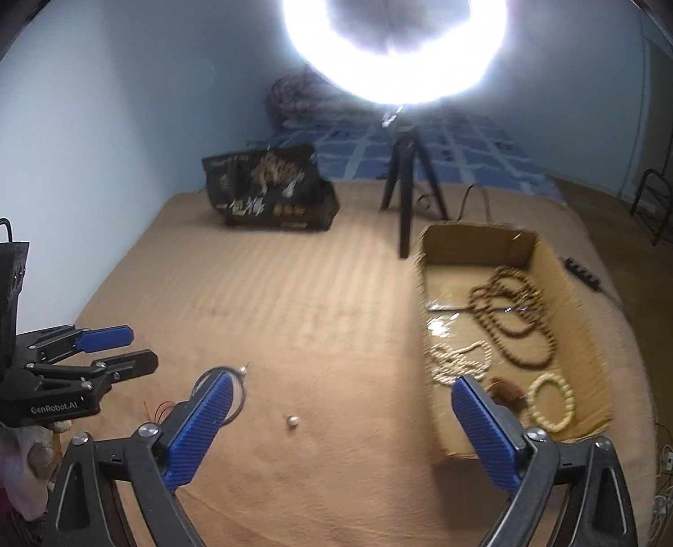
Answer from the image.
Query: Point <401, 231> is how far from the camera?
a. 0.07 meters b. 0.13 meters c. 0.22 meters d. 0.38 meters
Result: d. 0.38 meters
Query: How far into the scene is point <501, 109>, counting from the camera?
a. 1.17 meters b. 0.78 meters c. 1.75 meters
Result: a. 1.17 meters
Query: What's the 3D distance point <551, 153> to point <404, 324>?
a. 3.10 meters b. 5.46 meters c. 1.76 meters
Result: c. 1.76 meters
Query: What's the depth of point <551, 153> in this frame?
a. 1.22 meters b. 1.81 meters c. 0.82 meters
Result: a. 1.22 meters
